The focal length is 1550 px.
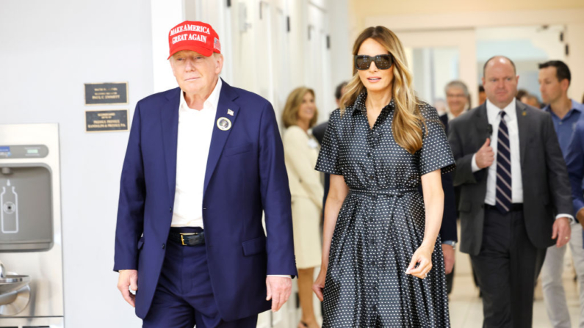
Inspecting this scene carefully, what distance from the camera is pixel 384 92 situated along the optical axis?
227 inches

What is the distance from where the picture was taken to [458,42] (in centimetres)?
2003

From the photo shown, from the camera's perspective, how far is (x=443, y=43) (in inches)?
786

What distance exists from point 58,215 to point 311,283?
165 inches

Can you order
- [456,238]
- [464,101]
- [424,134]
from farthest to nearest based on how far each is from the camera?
1. [464,101]
2. [456,238]
3. [424,134]

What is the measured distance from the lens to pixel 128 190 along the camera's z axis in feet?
18.4

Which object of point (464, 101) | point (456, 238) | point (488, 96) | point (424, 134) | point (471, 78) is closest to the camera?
point (424, 134)

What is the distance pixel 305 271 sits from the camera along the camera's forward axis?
11453 millimetres

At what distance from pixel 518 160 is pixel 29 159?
2.61 meters

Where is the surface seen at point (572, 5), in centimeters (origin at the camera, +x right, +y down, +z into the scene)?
(359, -203, 1981)

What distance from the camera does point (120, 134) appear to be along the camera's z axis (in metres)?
7.49

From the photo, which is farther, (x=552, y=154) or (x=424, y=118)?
(x=552, y=154)

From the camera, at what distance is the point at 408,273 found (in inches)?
207

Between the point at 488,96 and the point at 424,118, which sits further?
the point at 488,96

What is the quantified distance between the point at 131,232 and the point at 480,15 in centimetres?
1483

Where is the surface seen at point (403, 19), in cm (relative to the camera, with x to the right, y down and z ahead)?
(143, -185, 1980)

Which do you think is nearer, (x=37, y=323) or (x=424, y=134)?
(x=424, y=134)

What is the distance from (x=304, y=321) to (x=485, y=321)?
3.23 m

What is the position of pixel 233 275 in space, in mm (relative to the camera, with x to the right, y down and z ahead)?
(-204, 393, 5445)

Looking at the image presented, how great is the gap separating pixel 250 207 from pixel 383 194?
0.49 m

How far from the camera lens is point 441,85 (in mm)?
20844

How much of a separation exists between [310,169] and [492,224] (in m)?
3.00

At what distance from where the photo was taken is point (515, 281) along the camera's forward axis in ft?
27.1
